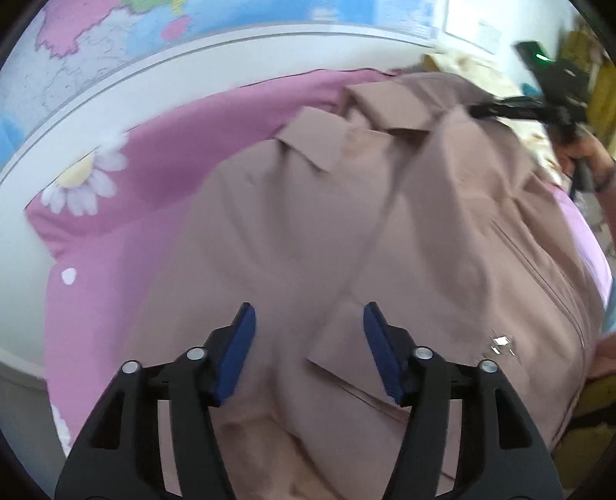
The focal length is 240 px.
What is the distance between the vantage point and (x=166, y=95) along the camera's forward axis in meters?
0.207

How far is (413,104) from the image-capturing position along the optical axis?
0.252m

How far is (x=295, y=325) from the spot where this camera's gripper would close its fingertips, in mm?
18

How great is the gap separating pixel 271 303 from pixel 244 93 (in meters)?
0.262

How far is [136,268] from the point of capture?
0.187m

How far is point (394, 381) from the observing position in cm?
7.1

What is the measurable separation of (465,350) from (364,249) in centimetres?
11.3

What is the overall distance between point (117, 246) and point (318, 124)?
0.838ft

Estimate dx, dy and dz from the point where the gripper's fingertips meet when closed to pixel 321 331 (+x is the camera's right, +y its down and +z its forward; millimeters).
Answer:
(8, 17, 8)

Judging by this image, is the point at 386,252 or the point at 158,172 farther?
the point at 158,172

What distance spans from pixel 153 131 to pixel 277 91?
0.555 feet

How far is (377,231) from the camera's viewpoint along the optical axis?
177 millimetres

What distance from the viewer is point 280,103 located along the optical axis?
0.276 m

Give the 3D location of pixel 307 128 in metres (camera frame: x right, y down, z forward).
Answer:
(-0.001, -0.123, 0.223)

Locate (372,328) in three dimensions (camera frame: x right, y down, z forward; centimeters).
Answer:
(3.0, 3.8, 10.3)

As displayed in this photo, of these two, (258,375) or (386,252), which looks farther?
(386,252)

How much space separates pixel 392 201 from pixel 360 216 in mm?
40

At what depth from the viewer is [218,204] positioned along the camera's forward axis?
0.184m

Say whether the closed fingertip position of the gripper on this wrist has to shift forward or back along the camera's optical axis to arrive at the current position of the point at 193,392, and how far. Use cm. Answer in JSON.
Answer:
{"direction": "back", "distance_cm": 7.5}

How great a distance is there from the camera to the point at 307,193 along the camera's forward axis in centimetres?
18.9

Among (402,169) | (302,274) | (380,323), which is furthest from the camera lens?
(402,169)

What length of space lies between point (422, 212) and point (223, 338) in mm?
184

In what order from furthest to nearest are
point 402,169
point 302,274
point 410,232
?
point 402,169 → point 410,232 → point 302,274

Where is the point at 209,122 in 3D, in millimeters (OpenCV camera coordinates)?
(-125, -159, 252)

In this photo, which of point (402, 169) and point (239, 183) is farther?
point (402, 169)

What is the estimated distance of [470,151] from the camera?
0.206 m

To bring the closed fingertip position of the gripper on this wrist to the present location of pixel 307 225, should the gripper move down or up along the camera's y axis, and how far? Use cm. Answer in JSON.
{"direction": "up", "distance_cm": 5.1}
